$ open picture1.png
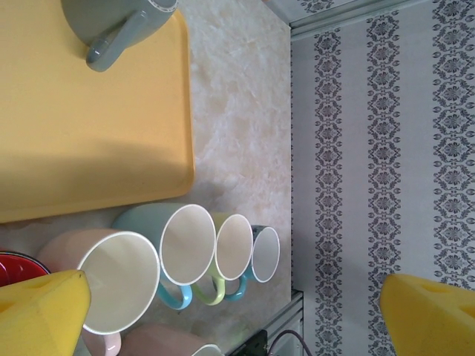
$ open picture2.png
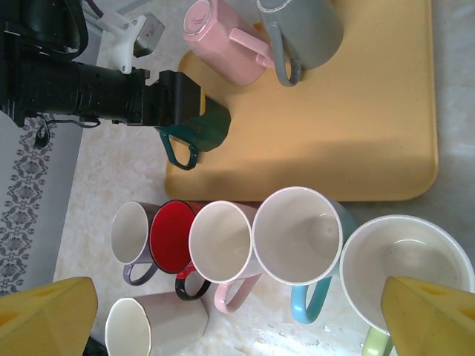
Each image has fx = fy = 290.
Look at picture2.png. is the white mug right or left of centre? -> left
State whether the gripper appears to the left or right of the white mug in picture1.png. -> right
